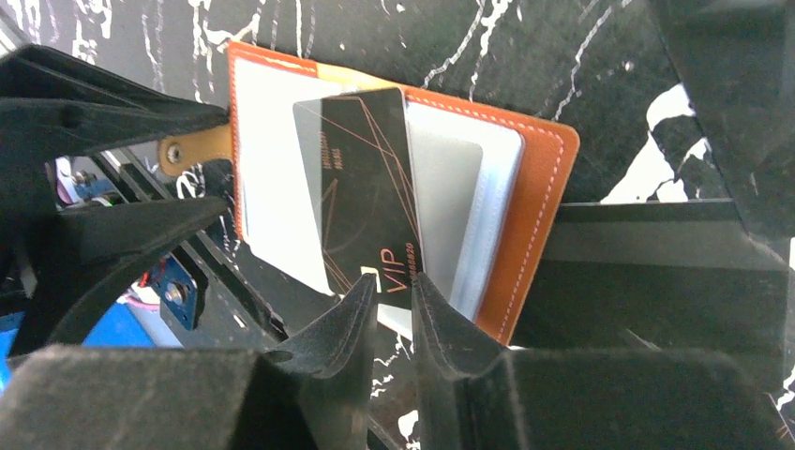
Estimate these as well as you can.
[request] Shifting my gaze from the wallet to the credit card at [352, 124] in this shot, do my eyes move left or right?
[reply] left
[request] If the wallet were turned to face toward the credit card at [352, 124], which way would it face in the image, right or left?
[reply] left
